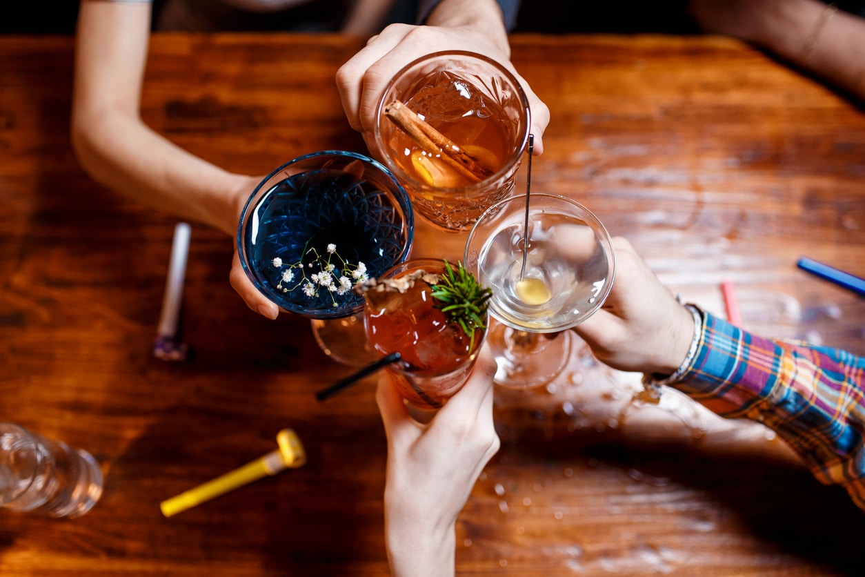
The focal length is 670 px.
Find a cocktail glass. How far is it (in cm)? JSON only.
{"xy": [325, 242], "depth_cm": 40.7}
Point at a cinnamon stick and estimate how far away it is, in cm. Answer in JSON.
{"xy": [435, 142], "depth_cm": 38.7}
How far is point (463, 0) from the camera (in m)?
0.51
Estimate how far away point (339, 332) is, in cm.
51.8
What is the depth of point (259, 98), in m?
0.56
